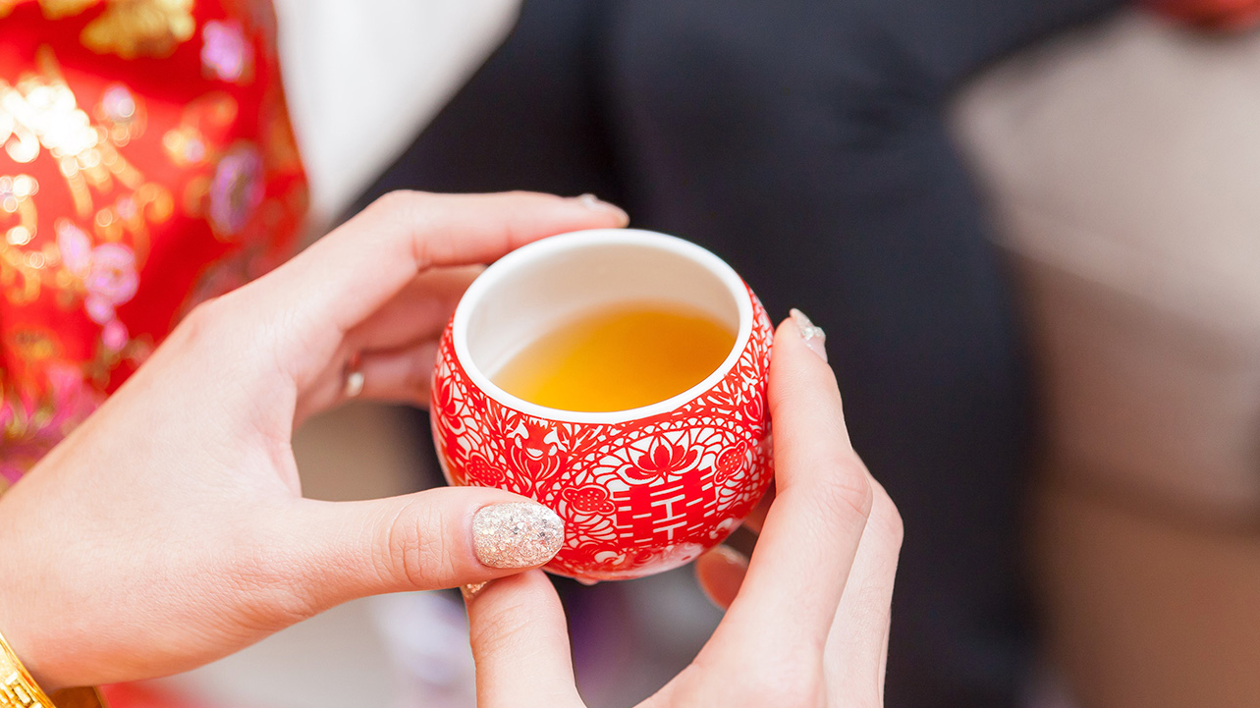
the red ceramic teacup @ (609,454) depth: 27.8 centimetres
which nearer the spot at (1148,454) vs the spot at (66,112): the spot at (66,112)
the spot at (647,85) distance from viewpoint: 42.0 centimetres
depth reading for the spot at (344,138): 42.0 centimetres
